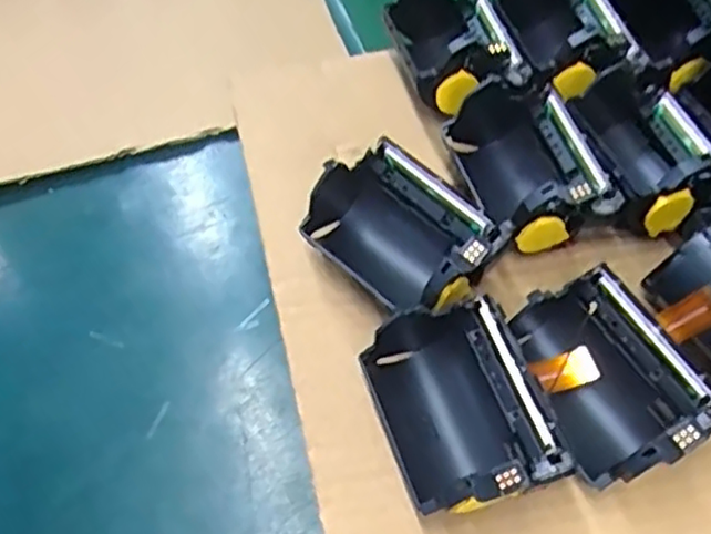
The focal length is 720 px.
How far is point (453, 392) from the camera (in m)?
0.241
